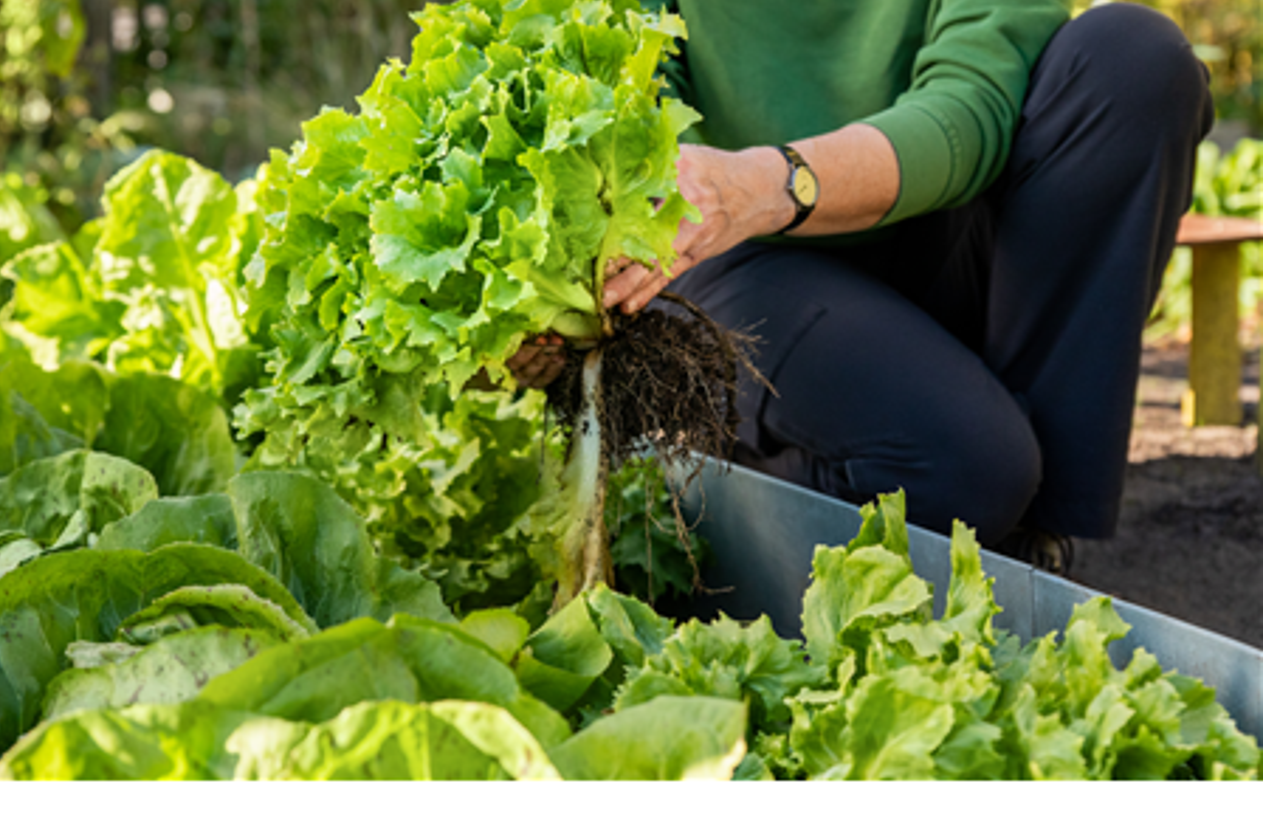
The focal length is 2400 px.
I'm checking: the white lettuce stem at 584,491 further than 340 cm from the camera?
No
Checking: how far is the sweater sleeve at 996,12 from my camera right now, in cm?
Roughly 192.3 cm
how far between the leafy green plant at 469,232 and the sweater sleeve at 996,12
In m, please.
Roughly 0.641 m
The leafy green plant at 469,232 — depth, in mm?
Roughly 1464 mm
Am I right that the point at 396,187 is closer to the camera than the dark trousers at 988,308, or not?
Yes
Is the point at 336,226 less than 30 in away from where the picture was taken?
No
